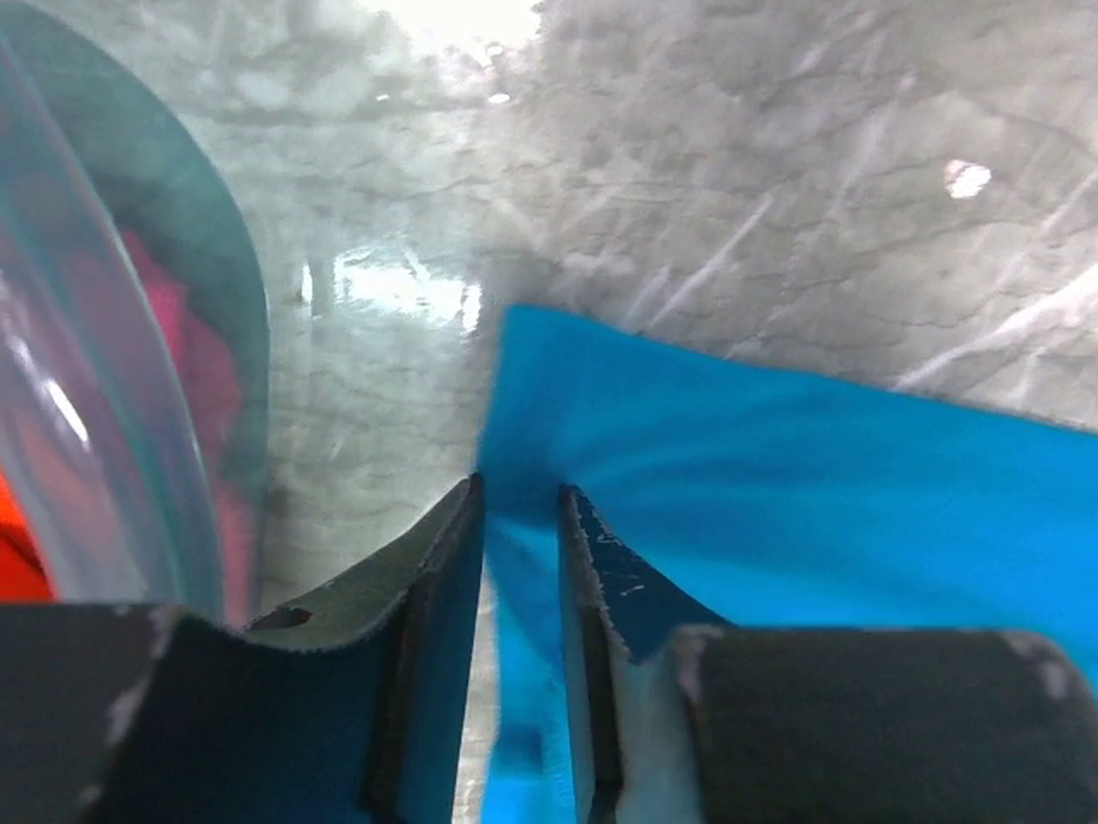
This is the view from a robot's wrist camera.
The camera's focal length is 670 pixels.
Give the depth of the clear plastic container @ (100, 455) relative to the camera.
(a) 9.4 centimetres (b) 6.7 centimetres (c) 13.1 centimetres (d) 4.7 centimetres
c
